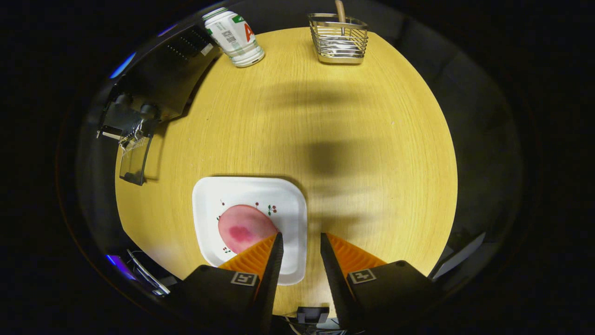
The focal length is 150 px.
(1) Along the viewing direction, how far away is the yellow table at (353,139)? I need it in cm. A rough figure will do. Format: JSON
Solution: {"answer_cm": 16}
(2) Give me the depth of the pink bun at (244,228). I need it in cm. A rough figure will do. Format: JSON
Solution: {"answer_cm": 16}
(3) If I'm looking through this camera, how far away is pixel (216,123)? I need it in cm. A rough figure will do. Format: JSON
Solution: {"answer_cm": 19}
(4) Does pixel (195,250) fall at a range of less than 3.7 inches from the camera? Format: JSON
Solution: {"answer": false}
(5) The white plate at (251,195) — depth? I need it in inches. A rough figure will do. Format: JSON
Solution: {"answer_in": 7}
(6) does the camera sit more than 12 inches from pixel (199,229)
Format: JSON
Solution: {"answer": false}
